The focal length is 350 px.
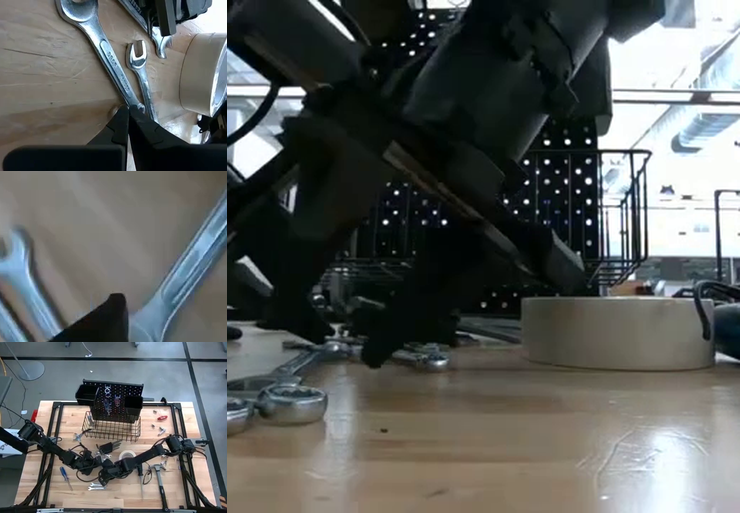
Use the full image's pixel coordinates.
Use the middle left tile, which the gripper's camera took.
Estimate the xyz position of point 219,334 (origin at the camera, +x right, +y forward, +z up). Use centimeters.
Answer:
(3.8, 12.0, -2.8)

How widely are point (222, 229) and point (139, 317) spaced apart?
0.05m

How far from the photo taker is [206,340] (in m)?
0.12

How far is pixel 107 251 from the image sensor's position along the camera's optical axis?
0.14 m

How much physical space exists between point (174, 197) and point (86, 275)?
0.05 meters

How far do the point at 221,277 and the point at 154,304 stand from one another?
2.8 cm

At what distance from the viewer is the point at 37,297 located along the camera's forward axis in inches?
6.49

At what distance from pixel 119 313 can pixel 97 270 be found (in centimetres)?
5.9

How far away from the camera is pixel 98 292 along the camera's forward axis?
14.8 centimetres

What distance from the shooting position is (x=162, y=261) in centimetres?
13.2

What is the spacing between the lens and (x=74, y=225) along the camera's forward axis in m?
0.15

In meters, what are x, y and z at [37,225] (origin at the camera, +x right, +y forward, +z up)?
(-0.034, 0.166, 0.014)

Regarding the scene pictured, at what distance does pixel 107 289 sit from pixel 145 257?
2.2 centimetres

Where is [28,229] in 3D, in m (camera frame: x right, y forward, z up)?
(-0.038, 0.169, 0.013)

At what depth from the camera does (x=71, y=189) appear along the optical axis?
0.15 m

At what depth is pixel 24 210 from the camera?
0.17 m

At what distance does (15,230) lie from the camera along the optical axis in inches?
6.80

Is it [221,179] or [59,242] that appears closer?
[221,179]

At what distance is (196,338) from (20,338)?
0.09 meters

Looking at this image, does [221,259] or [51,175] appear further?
[51,175]
